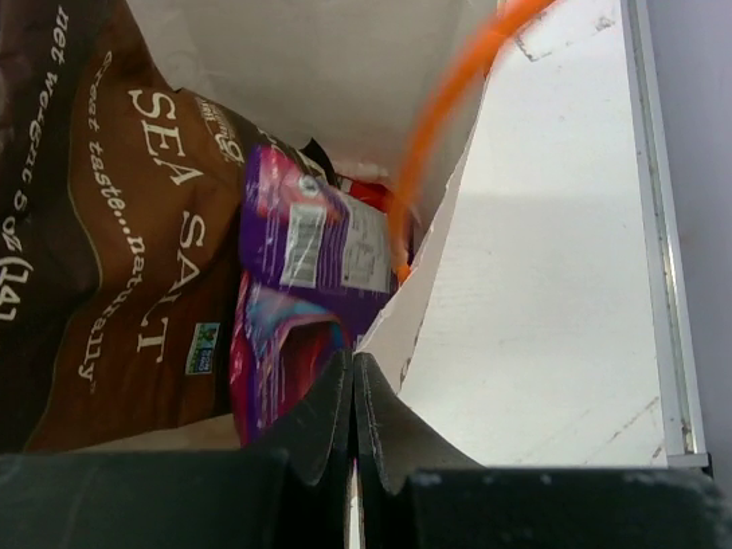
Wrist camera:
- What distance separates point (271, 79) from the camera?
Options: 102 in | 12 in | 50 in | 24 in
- 12 in
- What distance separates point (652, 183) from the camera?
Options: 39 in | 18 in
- 18 in
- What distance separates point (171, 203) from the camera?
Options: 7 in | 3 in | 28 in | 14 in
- 7 in
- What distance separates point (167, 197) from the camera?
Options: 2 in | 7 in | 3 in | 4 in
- 7 in
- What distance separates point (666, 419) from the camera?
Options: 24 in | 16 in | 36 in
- 16 in
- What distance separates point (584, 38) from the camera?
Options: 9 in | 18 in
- 18 in
